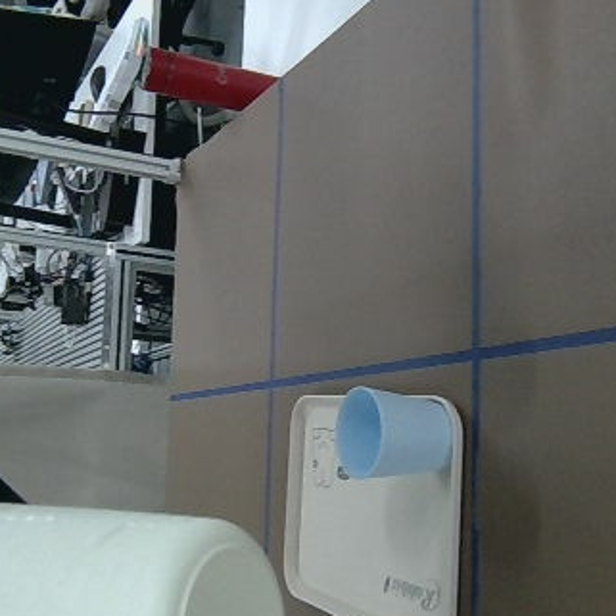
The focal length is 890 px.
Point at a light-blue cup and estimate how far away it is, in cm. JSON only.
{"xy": [392, 432], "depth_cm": 70.4}
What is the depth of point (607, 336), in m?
0.61
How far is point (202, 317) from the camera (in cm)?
135.2
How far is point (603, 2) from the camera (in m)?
0.64
